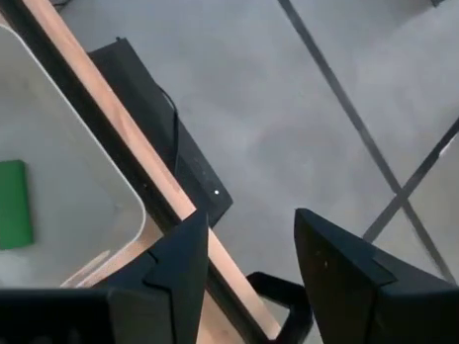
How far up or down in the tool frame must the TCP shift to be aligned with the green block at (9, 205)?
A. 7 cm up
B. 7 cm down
B. 7 cm down
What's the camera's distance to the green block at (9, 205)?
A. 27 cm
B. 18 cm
A. 27 cm
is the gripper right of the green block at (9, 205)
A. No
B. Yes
B. Yes
